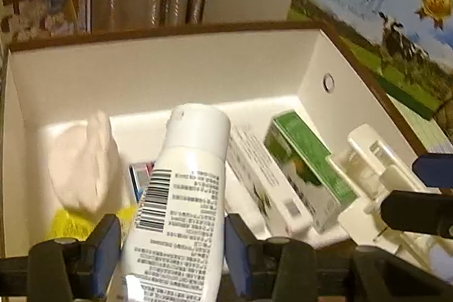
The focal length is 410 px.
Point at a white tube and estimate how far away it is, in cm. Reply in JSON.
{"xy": [167, 274], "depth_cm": 13.3}
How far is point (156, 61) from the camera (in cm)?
40.7
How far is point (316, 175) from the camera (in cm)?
35.7
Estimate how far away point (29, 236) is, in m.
0.325
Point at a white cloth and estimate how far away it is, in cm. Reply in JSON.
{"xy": [82, 156], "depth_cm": 32.7}
